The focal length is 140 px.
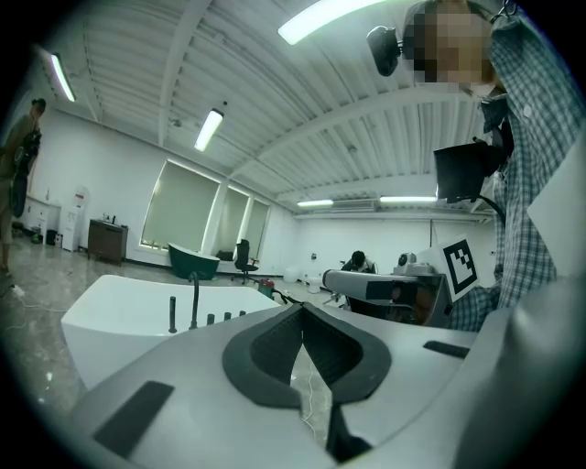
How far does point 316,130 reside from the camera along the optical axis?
1689mm

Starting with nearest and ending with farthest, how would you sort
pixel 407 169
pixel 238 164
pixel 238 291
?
pixel 238 291 < pixel 407 169 < pixel 238 164

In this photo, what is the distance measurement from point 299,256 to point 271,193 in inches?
105.51

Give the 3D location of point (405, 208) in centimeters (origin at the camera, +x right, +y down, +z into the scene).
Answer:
(321.3, -70.7, 340.9)

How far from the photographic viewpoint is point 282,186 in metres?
4.131

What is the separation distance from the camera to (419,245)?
2966 millimetres

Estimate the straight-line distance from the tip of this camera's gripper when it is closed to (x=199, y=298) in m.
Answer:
1.433

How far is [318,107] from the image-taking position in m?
1.468

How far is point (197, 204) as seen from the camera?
11.111ft

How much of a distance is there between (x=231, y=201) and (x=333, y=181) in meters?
3.110

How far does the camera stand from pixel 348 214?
4158mm

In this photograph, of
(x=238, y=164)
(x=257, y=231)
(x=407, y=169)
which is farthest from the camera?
(x=257, y=231)

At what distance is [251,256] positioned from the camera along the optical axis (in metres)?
4.686

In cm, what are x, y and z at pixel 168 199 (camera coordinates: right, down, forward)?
(-330.8, -86.7, 280.0)

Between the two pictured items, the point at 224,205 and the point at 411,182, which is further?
the point at 224,205

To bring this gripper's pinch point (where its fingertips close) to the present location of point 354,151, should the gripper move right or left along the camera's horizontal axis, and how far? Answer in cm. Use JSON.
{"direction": "right", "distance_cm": 101.1}

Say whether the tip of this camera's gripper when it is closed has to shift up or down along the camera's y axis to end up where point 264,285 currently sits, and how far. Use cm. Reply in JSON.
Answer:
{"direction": "down", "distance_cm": 103.8}

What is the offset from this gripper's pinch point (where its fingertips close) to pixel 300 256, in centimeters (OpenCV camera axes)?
(19.5, 90.9, 543.1)

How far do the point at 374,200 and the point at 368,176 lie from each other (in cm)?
80.0

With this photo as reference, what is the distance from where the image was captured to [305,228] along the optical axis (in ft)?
18.475

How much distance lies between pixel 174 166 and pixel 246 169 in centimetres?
201.7

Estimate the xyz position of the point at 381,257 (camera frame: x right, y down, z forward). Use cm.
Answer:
(248.4, 74.2, 360.6)

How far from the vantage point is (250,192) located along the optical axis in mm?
4478

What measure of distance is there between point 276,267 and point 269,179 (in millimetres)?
3274

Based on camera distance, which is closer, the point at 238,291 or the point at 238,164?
the point at 238,291

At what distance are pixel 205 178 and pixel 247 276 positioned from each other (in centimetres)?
319.8

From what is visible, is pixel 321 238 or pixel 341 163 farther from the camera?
pixel 321 238
